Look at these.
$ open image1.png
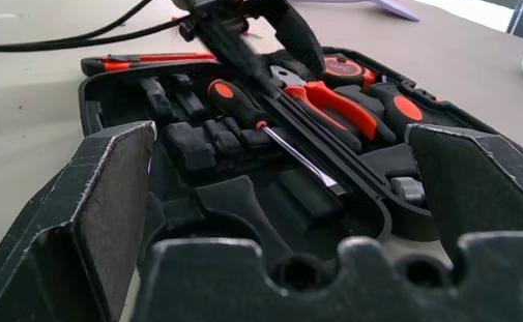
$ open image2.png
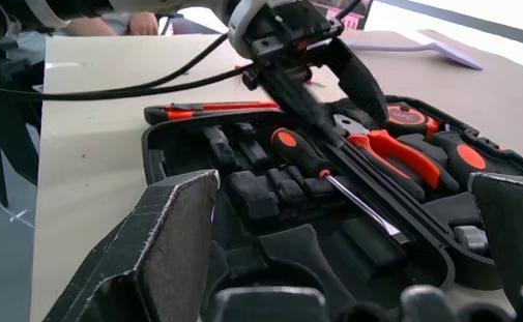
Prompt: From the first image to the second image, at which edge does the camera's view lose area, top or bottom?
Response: bottom

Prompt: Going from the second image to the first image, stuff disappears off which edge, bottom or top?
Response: top

